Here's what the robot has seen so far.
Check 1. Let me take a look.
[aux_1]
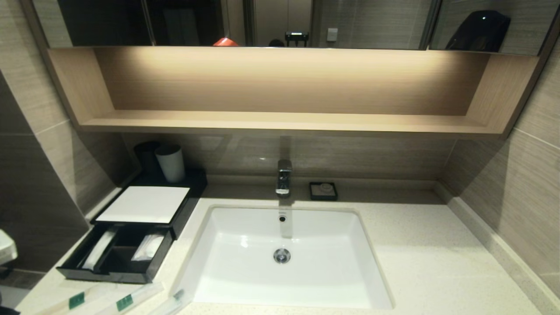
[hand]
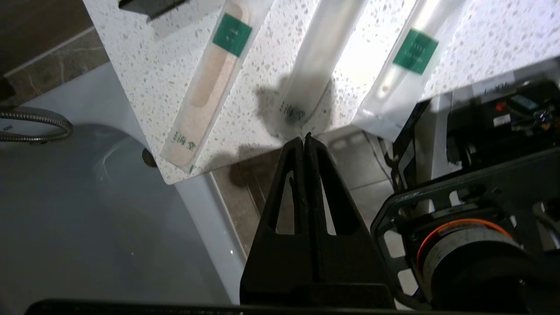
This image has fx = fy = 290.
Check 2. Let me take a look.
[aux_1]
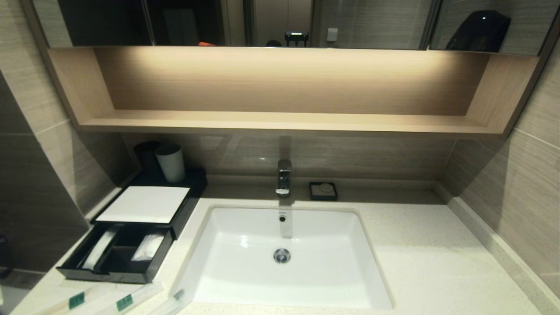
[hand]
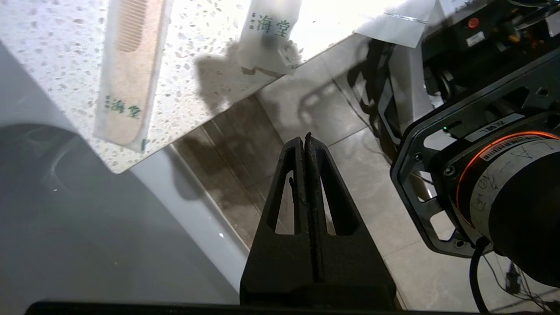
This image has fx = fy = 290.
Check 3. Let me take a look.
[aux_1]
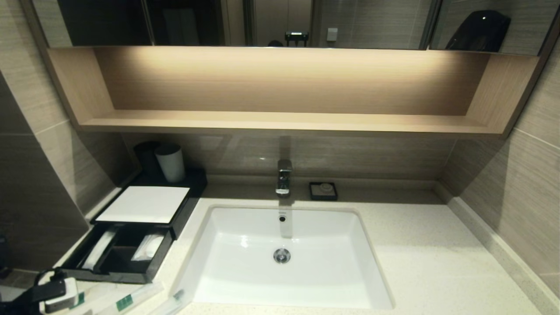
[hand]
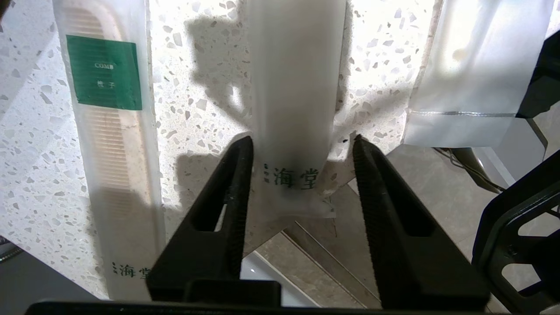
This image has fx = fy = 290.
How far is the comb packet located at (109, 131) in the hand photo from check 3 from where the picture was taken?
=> 13.0 cm
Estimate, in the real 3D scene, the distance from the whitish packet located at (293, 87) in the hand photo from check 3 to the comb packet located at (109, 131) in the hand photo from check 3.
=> 8.6 cm
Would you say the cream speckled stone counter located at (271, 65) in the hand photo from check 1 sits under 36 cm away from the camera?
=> Yep
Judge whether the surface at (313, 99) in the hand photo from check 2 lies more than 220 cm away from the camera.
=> Nope
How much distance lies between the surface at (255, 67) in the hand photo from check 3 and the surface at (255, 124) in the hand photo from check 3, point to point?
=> 2.4 cm
